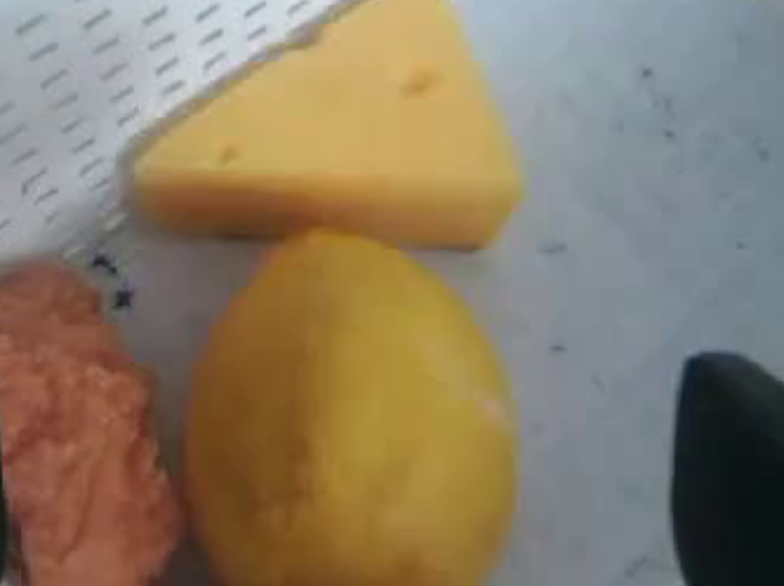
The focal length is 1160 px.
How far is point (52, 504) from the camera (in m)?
0.089
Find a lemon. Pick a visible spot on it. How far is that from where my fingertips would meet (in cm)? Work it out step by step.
Where the fingertips would meet: pixel (333, 454), depth ≈ 12.0 cm
Lemon: pixel (351, 420), depth ≈ 16.7 cm
Forward = object depth - fingertip depth = 16.7 - 12.0 = 4.7 cm
Right of the fingertips ≈ 0.3 cm
Down from the fingertips ≈ 0.8 cm
Distance = sqrt(forward^2 + right^2 + down^2) = sqrt(4.7^2 + 0.3^2 + 0.8^2) = 4.8 cm
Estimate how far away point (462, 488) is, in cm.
16.7
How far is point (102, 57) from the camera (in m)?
0.184
